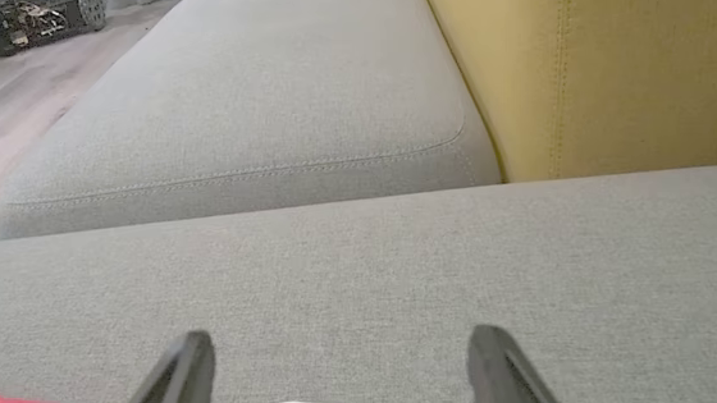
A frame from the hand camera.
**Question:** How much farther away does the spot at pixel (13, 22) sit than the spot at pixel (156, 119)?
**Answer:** Depth difference is 239.6 cm.

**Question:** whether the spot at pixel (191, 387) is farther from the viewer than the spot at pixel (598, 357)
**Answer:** No.

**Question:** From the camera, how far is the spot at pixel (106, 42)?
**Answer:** Its depth is about 296.8 cm.

